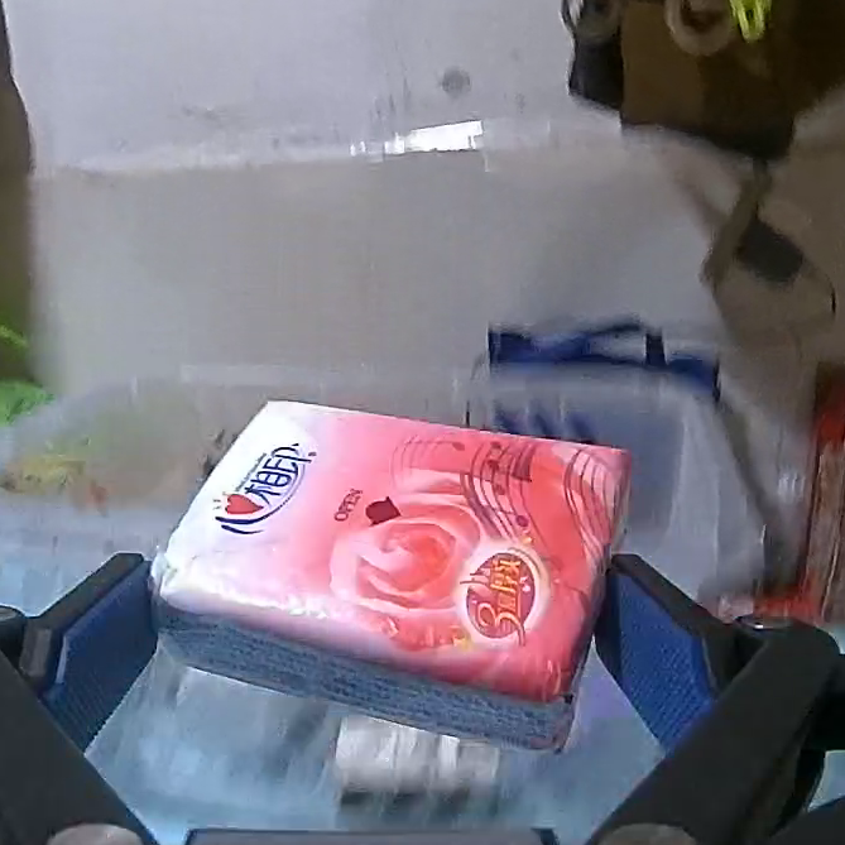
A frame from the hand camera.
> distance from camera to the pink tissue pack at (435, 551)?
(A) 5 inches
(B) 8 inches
(A)
